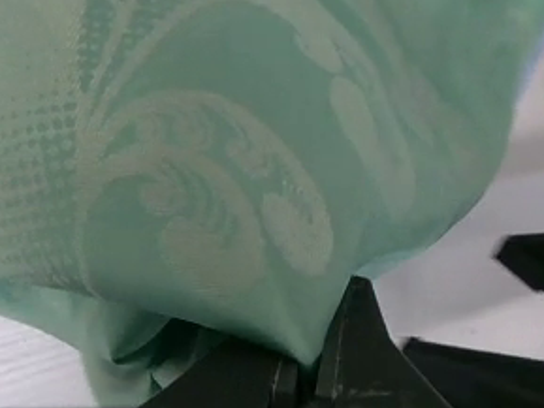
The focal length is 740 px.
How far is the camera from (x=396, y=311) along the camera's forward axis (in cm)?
36.7

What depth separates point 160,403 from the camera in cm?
8.5

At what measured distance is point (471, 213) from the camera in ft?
1.209

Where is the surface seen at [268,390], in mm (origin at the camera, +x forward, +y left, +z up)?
(88, 0, -22)

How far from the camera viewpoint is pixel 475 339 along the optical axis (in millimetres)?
397

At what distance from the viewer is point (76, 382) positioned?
31.7 cm

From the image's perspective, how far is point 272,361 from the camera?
98 mm

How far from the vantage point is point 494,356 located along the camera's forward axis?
0.247 meters

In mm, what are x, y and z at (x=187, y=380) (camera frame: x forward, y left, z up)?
(92, 10, -22)

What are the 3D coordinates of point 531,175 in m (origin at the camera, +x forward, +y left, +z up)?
(0.378, -0.137, 0.015)

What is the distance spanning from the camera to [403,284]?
1.193ft

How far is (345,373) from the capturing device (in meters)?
0.092
